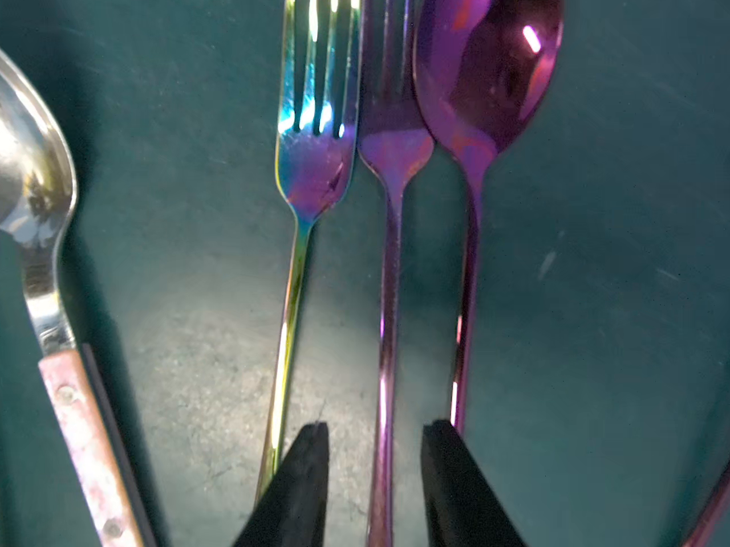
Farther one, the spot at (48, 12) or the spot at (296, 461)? the spot at (48, 12)
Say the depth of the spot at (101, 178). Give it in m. about 0.124 m
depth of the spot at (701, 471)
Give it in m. about 0.140 m
